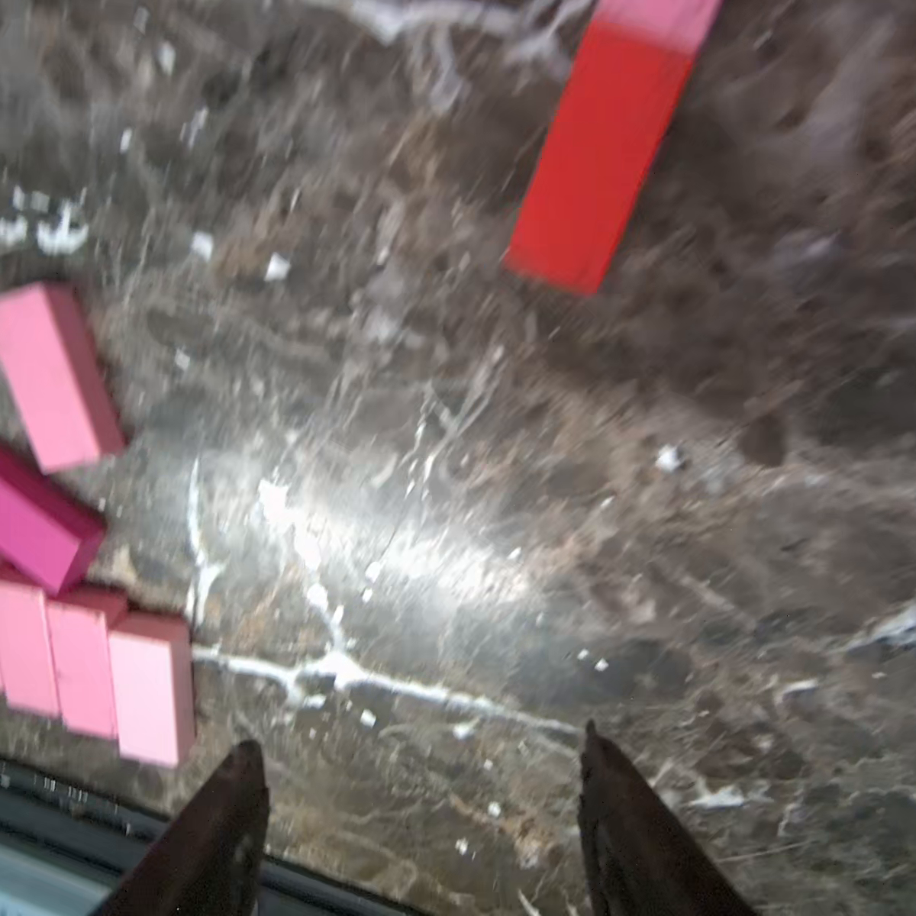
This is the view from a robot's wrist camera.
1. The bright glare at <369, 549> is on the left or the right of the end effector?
Left, that's it.
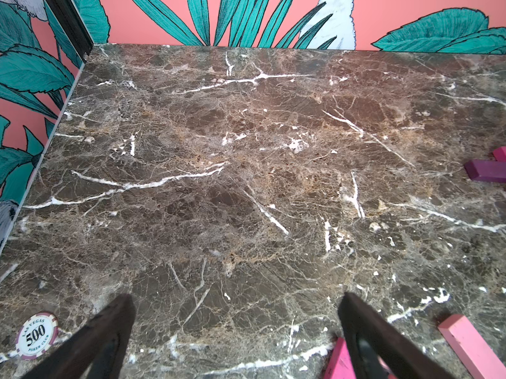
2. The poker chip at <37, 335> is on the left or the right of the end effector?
Left, that's it.
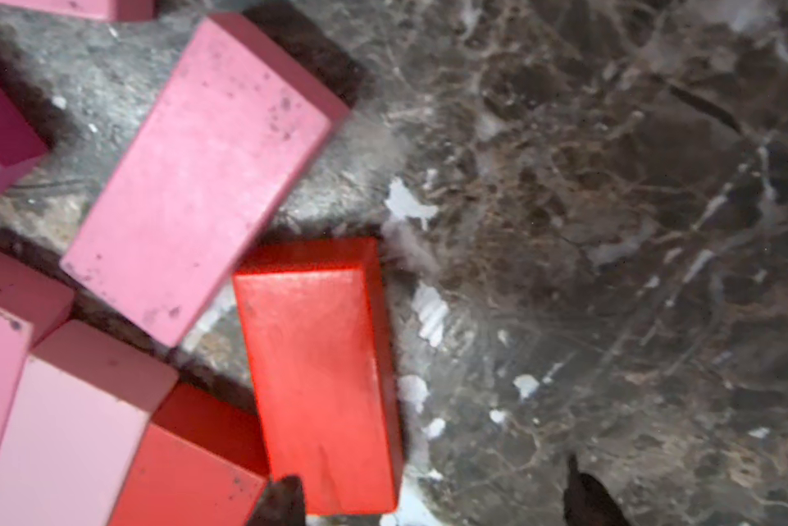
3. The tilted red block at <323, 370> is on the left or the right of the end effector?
Left, that's it.
